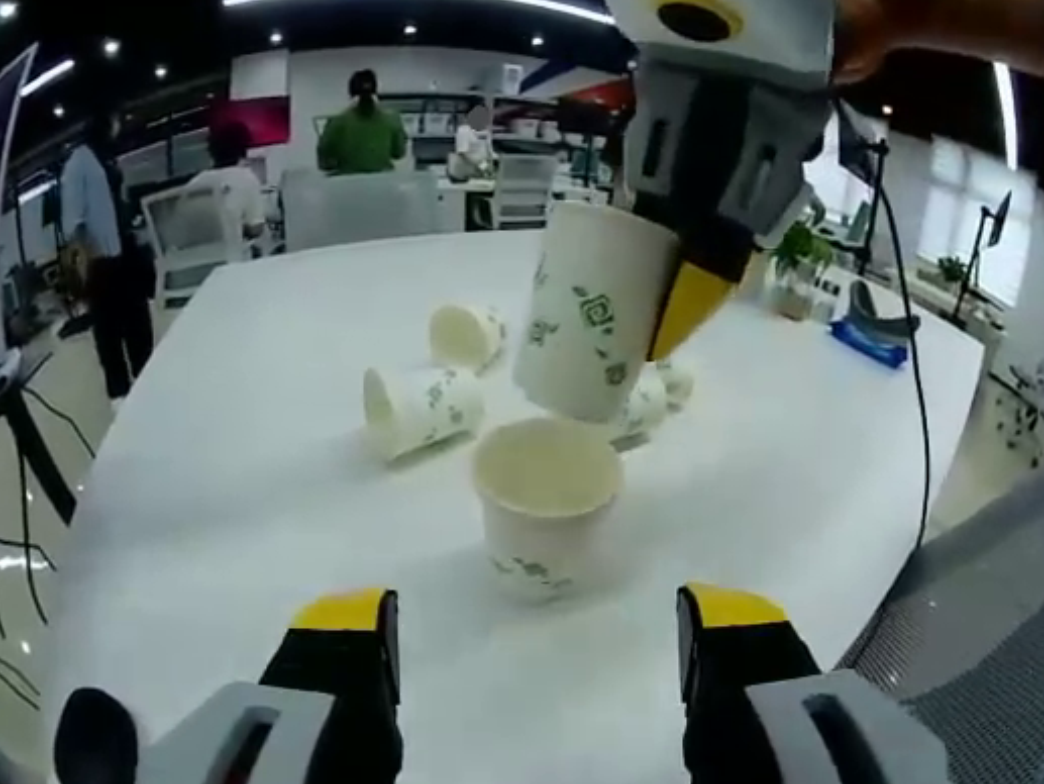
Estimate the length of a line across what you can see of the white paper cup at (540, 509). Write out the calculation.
Physical span ≈ 6.3 cm
Opposite edges: (485, 521), (616, 493)
Span in pixels = sqrt((616 - 485)^2 + (521 - 493)^2) = 134 px
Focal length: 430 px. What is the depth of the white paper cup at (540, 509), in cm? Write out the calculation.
Distance = focal length * physical span / span in pixels = 430 * 6.3 / 134 = 20.2 cm
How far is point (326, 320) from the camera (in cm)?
56.7
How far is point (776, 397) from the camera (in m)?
0.47
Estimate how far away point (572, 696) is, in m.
0.18
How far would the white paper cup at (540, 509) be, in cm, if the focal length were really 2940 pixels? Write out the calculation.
Distance = focal length * physical span / span in pixels = 2940 * 6.3 / 134 = 138.2 cm
